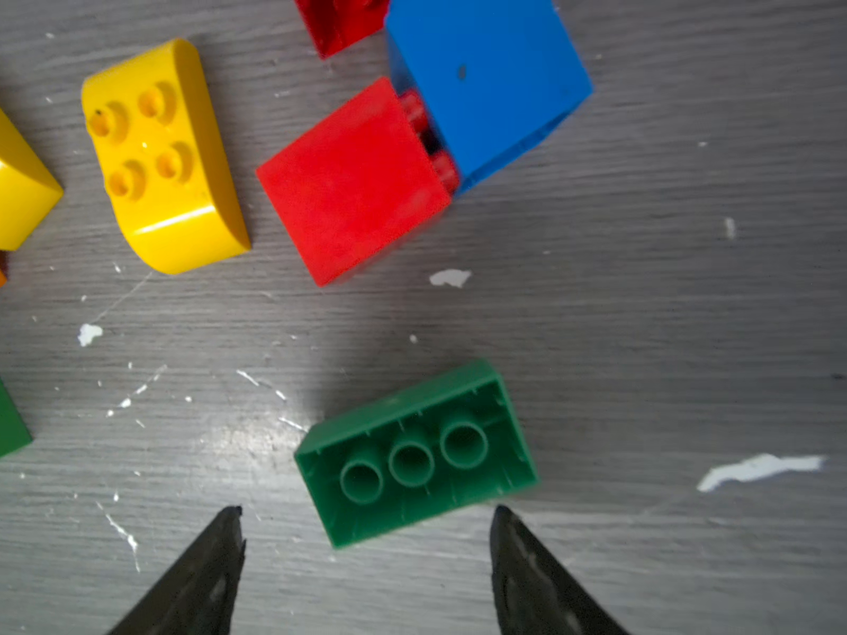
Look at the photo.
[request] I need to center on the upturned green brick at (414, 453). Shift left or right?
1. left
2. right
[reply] 2.
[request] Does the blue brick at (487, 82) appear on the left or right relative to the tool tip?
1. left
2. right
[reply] 2.
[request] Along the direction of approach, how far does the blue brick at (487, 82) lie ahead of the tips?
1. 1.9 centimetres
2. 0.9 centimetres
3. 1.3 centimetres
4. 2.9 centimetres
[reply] 4.
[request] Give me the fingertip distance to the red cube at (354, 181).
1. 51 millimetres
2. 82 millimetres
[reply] 2.
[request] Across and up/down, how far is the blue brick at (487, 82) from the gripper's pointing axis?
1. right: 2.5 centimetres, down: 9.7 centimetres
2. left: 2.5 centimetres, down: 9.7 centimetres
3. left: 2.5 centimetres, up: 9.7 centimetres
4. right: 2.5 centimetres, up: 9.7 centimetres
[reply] 4.
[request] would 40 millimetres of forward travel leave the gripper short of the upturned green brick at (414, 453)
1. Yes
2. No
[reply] 2.
